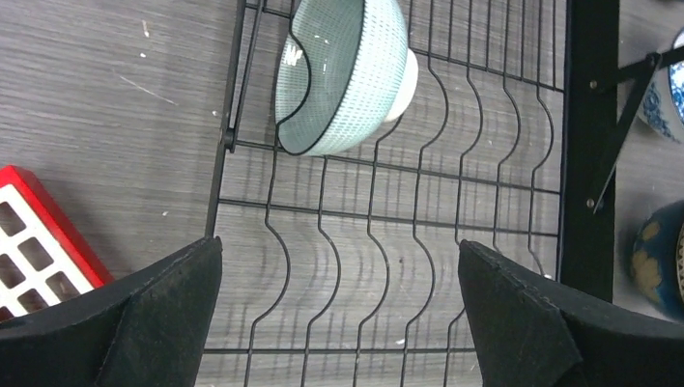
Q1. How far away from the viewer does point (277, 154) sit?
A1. 11.4 inches.

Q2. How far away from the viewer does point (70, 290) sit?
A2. 8.5 inches.

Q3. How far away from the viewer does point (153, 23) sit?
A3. 10.5 inches.

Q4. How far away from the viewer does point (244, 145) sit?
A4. 11.0 inches.

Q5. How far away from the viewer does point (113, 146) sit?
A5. 10.1 inches.

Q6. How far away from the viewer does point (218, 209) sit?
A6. 10.8 inches.

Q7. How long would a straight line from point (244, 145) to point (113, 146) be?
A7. 3.1 inches.

